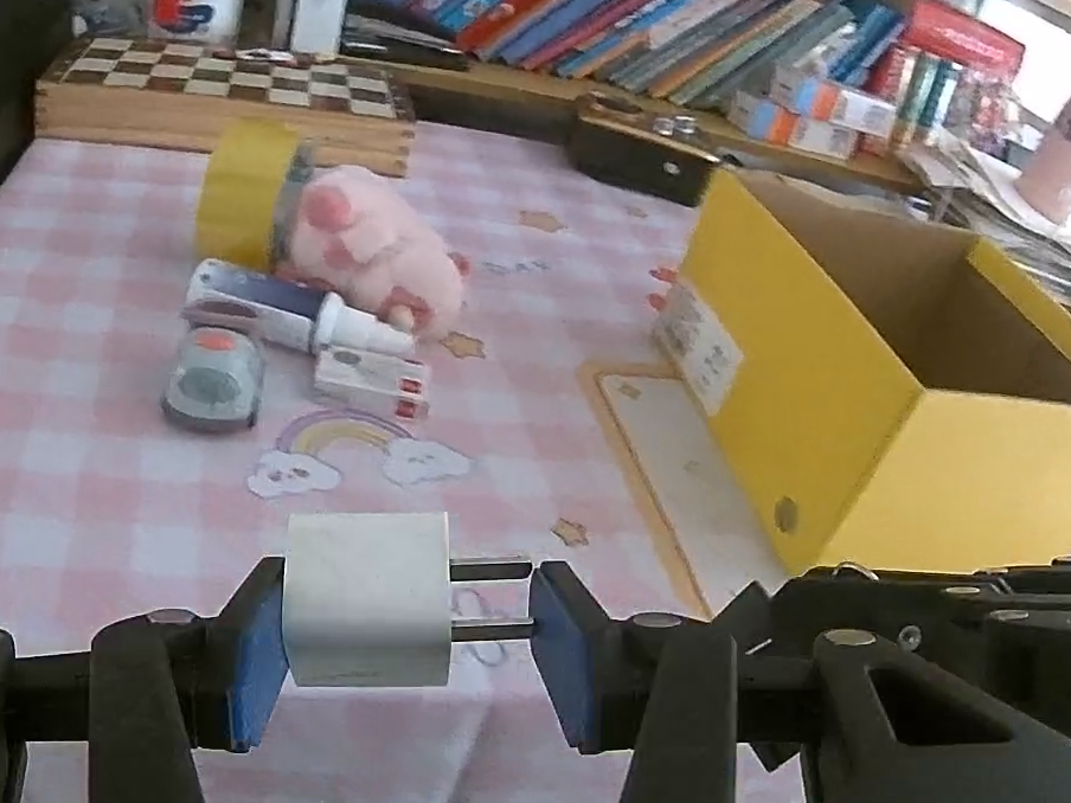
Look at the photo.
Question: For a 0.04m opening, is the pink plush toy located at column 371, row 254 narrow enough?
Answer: No.

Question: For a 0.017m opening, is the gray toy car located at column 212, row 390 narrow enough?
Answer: No.

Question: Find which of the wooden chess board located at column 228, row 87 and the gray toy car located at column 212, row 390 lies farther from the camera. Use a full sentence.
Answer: Between the wooden chess board located at column 228, row 87 and the gray toy car located at column 212, row 390, the object deeper in the scene is the wooden chess board.

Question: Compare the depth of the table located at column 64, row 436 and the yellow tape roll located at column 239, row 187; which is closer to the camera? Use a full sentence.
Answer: In the depth comparison of the table located at column 64, row 436 and the yellow tape roll located at column 239, row 187, the closer one is the table.

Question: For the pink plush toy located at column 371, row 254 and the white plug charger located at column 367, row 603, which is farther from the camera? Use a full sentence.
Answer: Of the pink plush toy located at column 371, row 254 and the white plug charger located at column 367, row 603, the more distant from the viewpoint is the pink plush toy.

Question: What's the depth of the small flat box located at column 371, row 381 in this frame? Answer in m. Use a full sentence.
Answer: The photo places the small flat box located at column 371, row 381 at a depth of 0.43m.

